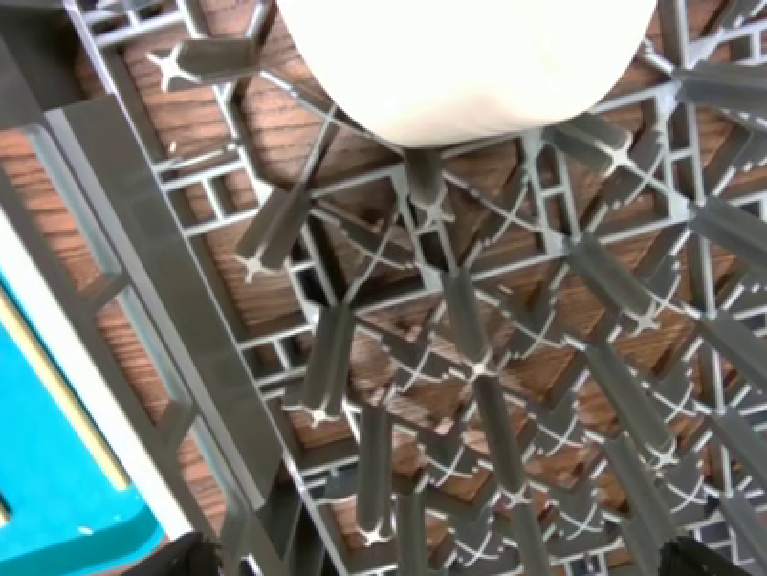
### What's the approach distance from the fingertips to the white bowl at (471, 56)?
About 7.1 centimetres

